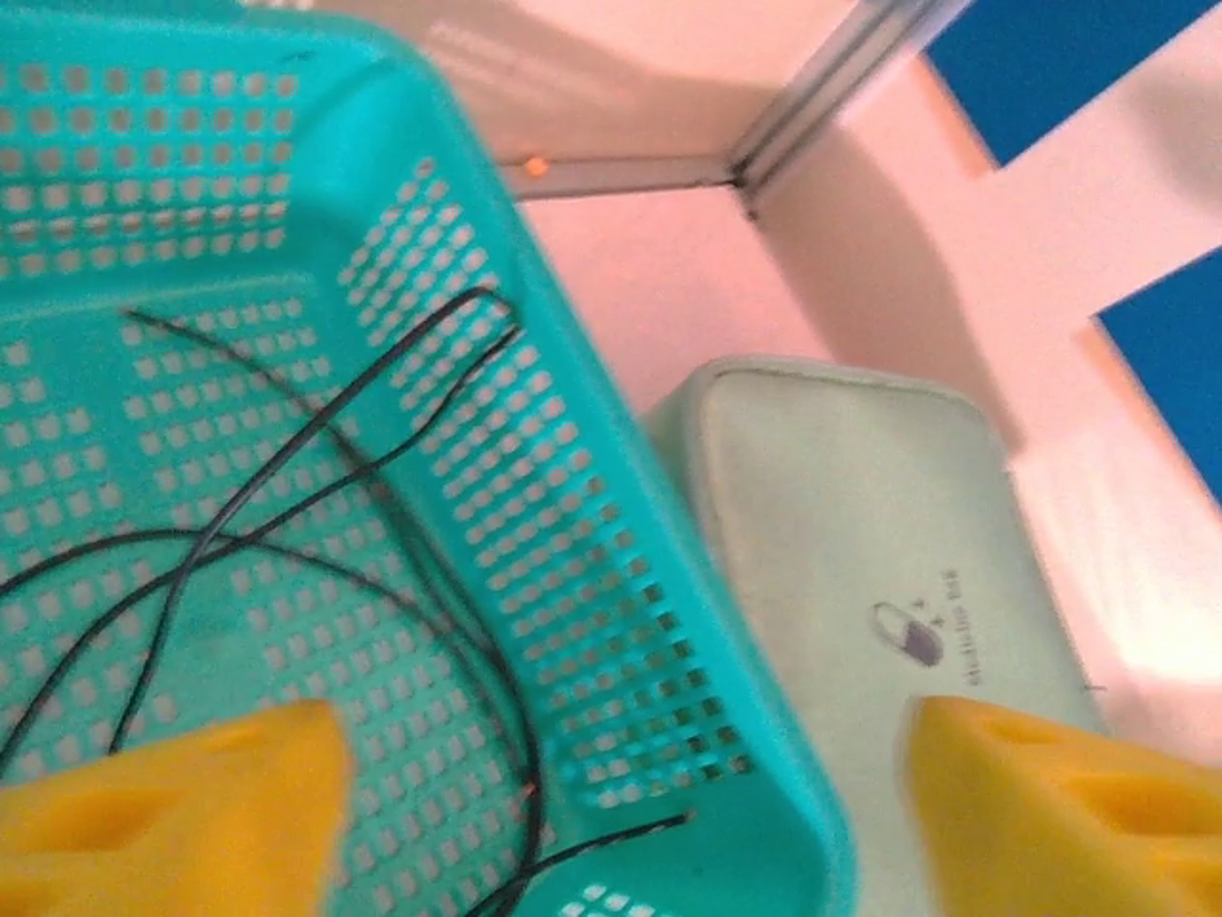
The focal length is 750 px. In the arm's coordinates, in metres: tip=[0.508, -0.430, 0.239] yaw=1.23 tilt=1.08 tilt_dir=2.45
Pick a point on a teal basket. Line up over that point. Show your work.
Teal basket: pixel (264, 180)
Where the gripper would land: (298, 835)
Gap right in the picture ≈ -0.067 m
Gap up in the picture ≈ 0.224 m
Picture right, in the arm's axes = (cos(yaw), sin(yaw)) = (cos(1.23), sin(1.23)) = (0.334, 0.942)
Picture up, in the arm's axes = (-sin(yaw), cos(yaw)) = (-0.942, 0.334)
Move = gap right × picture right + gap up × picture up = -0.067 × (0.334, 0.942) + 0.224 × (-0.942, 0.334) = (-0.233, 0.012) m
Goal = tip + move = (0.508, -0.430) + (-0.233, 0.012) = (0.275, -0.418) m
Distance to move = √((-0.233)² + 0.012²) = 0.233 m
Lined up already (within 0.02 m)? 0.233 ≥ 0.02, so no
